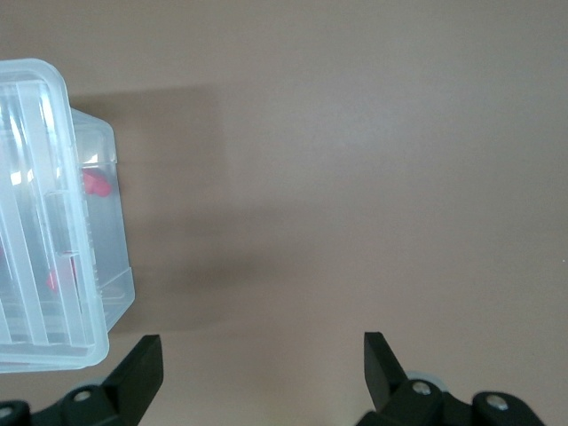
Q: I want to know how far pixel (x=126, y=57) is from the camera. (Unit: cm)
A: The camera is 57.2 centimetres from pixel (x=126, y=57).
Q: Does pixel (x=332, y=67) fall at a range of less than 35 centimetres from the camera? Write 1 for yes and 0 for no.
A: 0
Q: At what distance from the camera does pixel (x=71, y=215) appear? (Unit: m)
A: Roughly 0.436 metres from the viewpoint.
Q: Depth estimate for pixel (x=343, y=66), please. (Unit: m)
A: About 0.560 metres.
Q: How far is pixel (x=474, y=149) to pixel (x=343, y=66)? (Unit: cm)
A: Just about 25.9 centimetres.
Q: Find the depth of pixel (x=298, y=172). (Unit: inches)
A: I'd estimate 23.2 inches.
